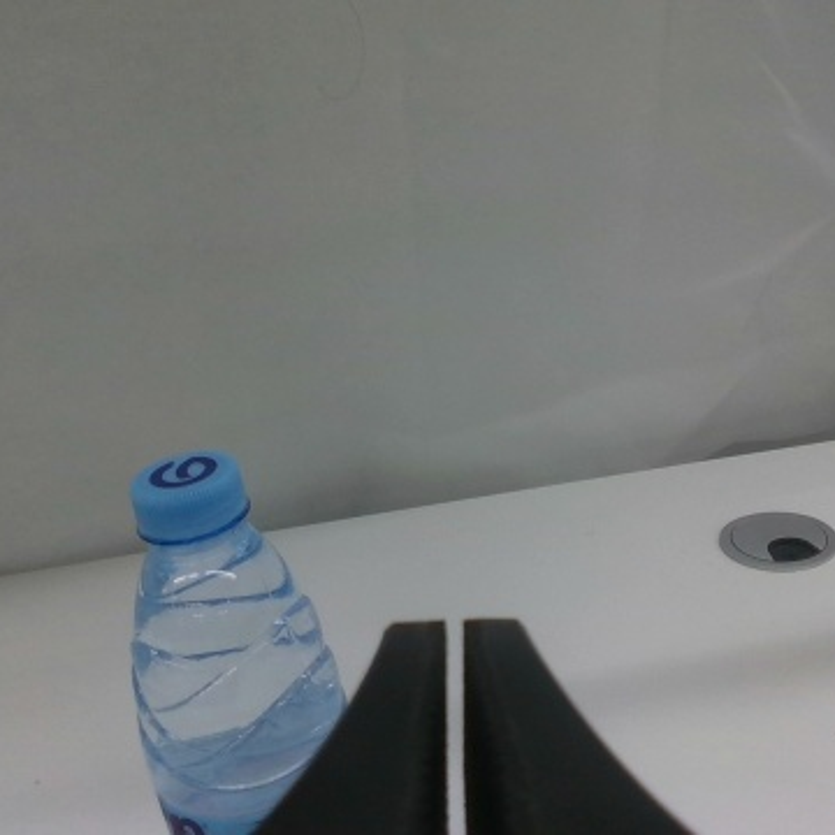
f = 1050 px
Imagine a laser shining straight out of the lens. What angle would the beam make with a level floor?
20 degrees.
